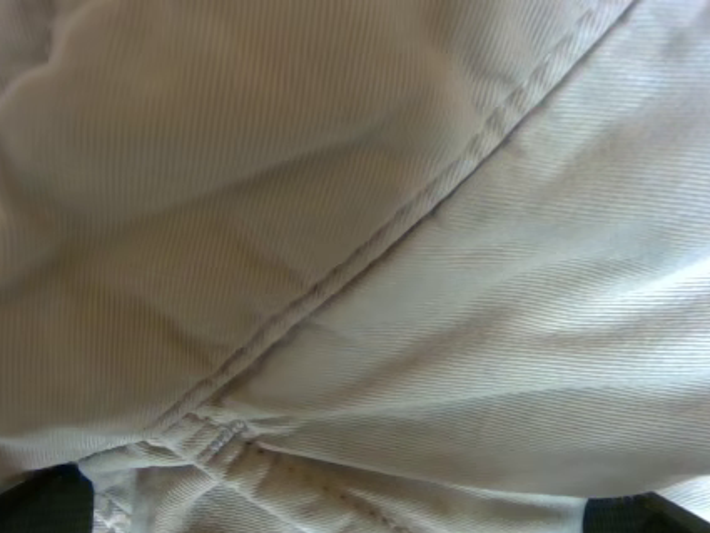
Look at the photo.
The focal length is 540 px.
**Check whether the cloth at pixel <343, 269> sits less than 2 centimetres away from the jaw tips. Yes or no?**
No

